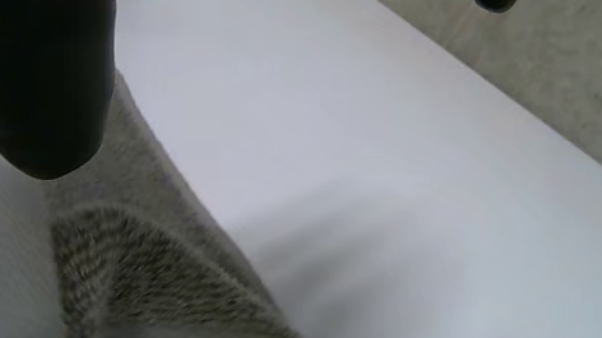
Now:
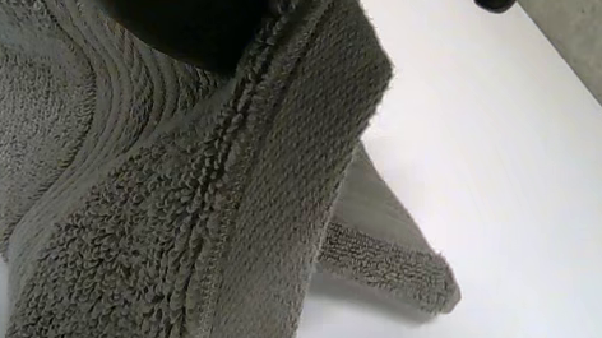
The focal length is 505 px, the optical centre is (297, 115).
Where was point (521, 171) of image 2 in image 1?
[519, 258]
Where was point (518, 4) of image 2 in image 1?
[466, 65]
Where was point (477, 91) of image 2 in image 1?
[447, 176]
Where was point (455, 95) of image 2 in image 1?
[424, 189]
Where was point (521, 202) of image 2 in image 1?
[530, 298]
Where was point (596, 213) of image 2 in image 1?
out of view
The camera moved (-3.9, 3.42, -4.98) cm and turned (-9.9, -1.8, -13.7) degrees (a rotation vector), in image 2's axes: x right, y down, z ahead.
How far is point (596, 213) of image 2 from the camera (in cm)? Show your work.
Match in image 1: out of view, so can't triangulate
Estimated depth ≈ 49.0 cm
